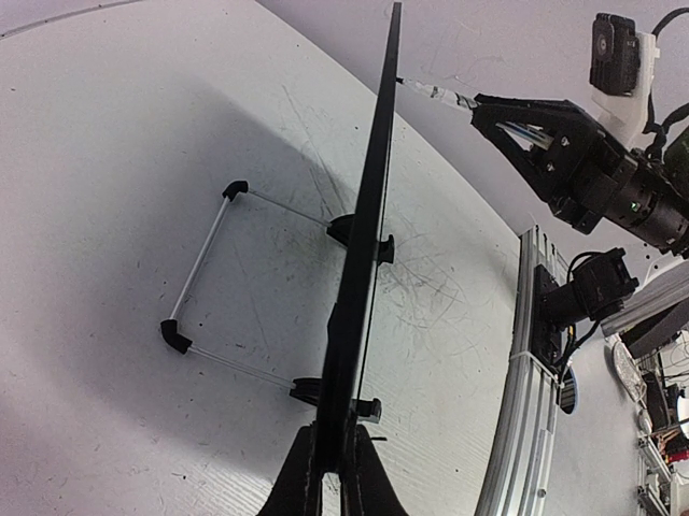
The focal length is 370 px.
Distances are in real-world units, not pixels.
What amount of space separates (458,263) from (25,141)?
49.2 cm

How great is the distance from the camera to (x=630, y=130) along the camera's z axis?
0.603 feet

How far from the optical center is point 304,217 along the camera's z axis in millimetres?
349

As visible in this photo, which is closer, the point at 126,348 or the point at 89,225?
the point at 126,348

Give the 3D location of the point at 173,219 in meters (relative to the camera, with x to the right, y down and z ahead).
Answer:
(-0.129, -0.025, 0.273)

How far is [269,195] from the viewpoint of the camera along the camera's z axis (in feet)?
1.118

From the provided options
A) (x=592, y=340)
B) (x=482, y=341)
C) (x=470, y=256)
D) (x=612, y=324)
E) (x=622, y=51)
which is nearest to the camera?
(x=622, y=51)

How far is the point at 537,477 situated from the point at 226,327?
38.0 centimetres

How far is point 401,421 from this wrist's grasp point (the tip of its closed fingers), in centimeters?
22.7

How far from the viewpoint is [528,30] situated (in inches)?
17.39

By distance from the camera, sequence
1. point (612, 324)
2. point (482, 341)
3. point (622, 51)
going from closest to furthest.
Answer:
point (622, 51) < point (482, 341) < point (612, 324)

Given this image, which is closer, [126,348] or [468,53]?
[126,348]

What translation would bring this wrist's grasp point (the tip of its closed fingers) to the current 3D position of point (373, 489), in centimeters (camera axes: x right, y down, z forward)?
(0.7, -0.5, -3.3)

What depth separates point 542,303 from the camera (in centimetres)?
49.0

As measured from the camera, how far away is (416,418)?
0.988 feet

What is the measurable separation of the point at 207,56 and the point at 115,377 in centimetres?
38.6

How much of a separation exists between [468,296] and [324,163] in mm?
238

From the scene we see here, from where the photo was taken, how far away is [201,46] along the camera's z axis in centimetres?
40.5

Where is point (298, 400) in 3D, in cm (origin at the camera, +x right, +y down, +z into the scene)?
(-2.7, 11.0, 25.5)

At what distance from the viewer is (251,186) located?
33.3 cm

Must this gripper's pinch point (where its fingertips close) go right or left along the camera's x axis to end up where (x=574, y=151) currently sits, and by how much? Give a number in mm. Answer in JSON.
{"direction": "right", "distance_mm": 159}

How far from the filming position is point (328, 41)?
581 mm

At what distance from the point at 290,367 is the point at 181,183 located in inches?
6.99

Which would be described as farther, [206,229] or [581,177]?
[206,229]

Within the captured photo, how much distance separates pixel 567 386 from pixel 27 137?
71.0cm

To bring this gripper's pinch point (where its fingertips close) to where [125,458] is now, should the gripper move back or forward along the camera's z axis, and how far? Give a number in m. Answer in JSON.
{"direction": "forward", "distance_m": 0.078}

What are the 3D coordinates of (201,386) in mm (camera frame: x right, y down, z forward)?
(-89, 90, 222)
